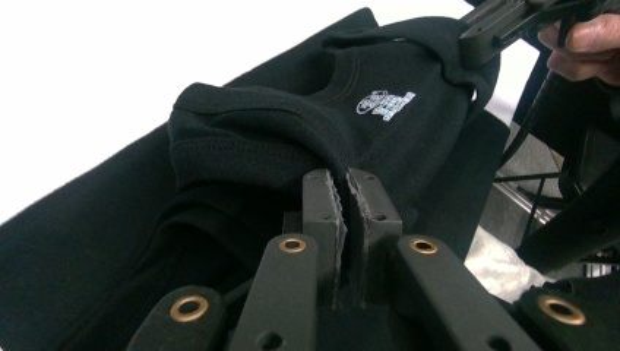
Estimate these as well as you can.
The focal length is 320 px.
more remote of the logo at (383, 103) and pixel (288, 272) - the logo at (383, 103)
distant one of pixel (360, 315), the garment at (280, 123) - pixel (360, 315)
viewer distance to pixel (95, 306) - 13.8cm
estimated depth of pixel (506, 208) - 127.7cm
